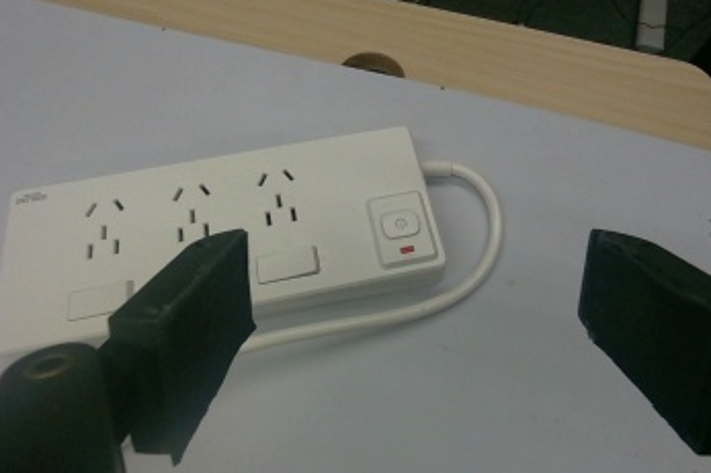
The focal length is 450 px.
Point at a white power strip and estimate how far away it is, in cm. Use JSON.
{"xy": [324, 199], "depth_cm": 22.9}
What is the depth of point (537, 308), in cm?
23.2
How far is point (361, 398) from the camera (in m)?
0.21
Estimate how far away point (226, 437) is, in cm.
20.6
